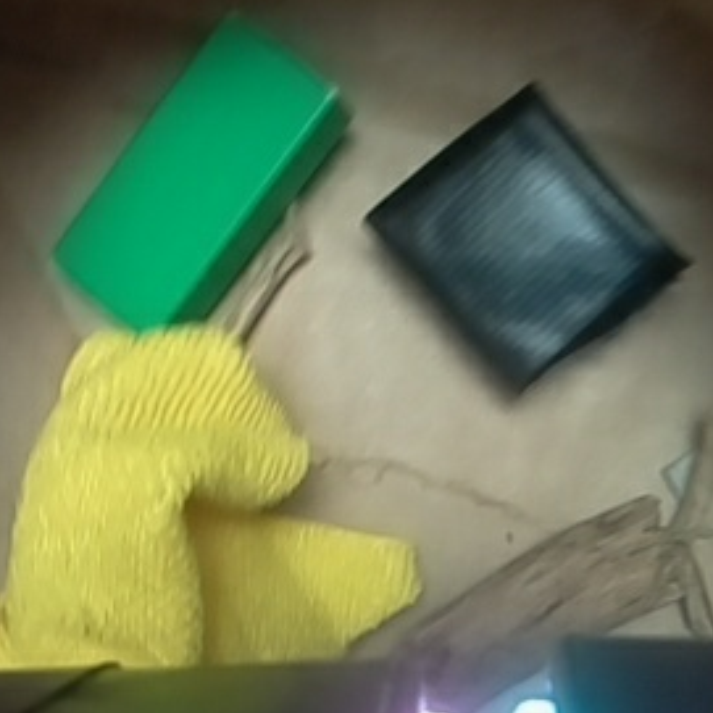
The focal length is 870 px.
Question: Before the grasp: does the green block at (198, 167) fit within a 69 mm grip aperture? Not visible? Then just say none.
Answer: Yes.

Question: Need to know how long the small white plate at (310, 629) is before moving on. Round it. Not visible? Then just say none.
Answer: none

